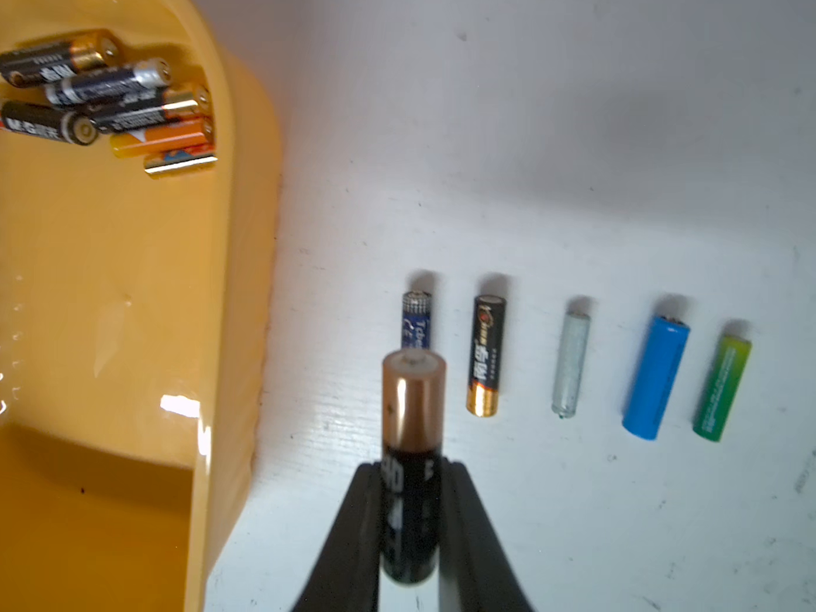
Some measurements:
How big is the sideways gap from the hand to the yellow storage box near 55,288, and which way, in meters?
left by 0.171

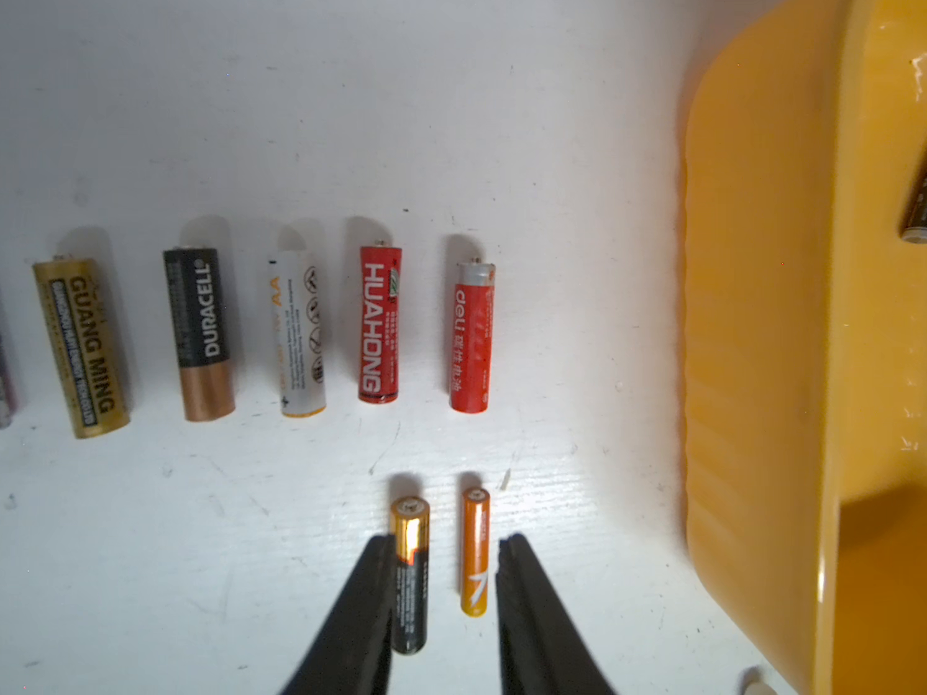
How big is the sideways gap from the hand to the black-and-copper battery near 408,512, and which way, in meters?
left by 0.015

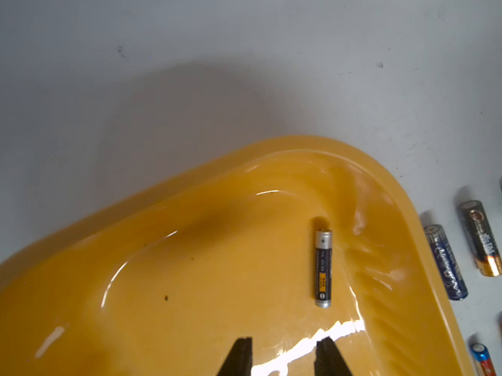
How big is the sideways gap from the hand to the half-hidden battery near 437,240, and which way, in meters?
right by 0.099

